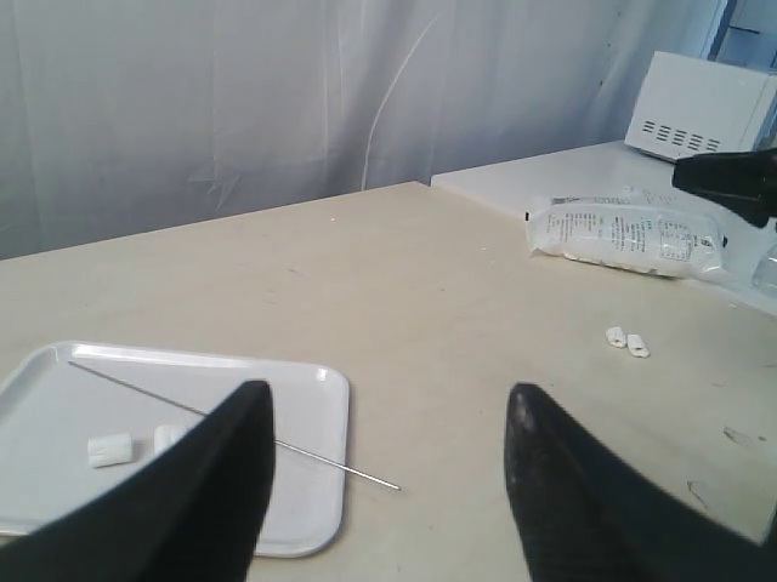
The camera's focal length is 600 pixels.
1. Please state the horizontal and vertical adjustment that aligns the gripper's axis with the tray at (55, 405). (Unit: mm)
The gripper should go 249 mm to the left and 185 mm down.
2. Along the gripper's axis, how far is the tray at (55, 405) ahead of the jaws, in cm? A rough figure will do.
Looks like 28 cm.
